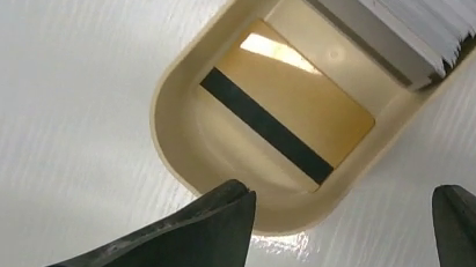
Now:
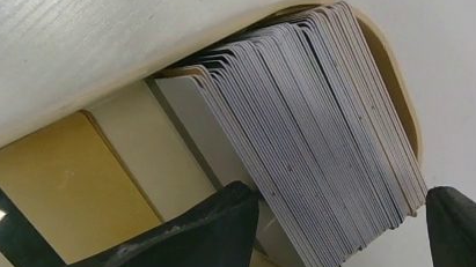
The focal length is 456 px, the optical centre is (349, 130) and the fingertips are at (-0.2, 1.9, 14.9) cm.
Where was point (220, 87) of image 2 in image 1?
out of view
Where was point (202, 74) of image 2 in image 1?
out of view
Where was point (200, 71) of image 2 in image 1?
out of view
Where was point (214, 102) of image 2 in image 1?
out of view
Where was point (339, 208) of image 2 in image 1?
[435, 1]
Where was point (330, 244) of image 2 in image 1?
[439, 34]
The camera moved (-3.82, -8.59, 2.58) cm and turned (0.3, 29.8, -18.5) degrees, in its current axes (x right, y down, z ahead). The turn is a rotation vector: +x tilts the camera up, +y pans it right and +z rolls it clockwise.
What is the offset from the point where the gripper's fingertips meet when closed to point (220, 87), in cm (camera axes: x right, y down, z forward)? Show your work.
Match in image 1: out of view, so can't triangulate
Depth by eye: about 13.1 cm
Right of the camera = (x - centre x) * depth / focal length = (220 - 349) * 13.1 / 456 = -3.7 cm
Down from the camera = (y - centre y) * depth / focal length = (87 - 130) * 13.1 / 456 = -1.2 cm
From the fingertips = (right, down, depth) - fingertips = (-3.7, -1.2, 13.1) - (-0.2, 1.9, 14.9) = (-3.5, -3.1, -1.8) cm
Between the fingers? no
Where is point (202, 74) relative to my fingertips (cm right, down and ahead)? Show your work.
Match in image 1: out of view, so can't triangulate
Depth by eye: about 12.9 cm
Right of the camera = (x - centre x) * depth / focal length = (202 - 349) * 12.9 / 456 = -4.2 cm
Down from the camera = (y - centre y) * depth / focal length = (74 - 130) * 12.9 / 456 = -1.6 cm
From the fingertips = (right, down, depth) - fingertips = (-4.2, -1.6, 12.9) - (-0.2, 1.9, 14.9) = (-4.0, -3.5, -2.0) cm
Between the fingers? no
